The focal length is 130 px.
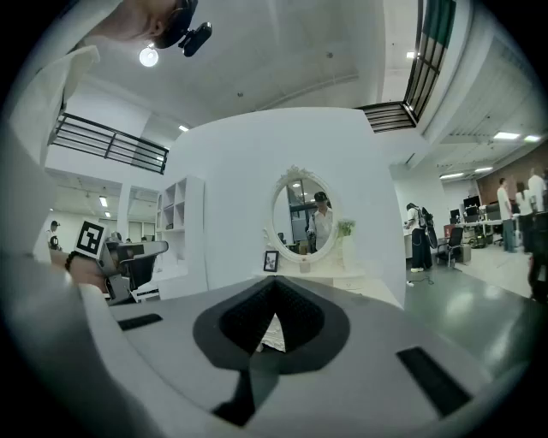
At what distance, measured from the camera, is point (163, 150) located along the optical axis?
2.903m

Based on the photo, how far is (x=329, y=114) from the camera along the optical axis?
36.32 inches

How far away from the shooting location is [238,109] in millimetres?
3866

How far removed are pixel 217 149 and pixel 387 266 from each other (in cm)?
216.0

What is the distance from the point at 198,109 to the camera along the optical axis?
325.0 centimetres

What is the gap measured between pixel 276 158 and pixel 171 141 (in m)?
4.382

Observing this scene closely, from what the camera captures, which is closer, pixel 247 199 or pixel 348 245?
pixel 348 245

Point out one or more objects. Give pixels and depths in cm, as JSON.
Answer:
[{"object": "free-standing partition wall", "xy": [230, 188], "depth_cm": 133.2}]

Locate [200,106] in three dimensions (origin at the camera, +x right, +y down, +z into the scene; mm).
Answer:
(-2504, -3653, 3186)

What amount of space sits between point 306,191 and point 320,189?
0.366 feet

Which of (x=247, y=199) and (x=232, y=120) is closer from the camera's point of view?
(x=247, y=199)

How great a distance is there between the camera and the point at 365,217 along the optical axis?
73.9 centimetres

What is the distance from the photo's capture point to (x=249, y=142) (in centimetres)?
129.1

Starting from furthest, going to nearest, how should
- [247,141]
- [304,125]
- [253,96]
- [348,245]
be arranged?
[253,96] → [247,141] → [304,125] → [348,245]

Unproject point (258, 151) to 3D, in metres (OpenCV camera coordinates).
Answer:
(-0.176, -0.639, 1.208)

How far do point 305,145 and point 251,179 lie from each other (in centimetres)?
57.4

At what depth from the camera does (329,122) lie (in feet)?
3.000

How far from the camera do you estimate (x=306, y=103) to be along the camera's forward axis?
131.87 inches
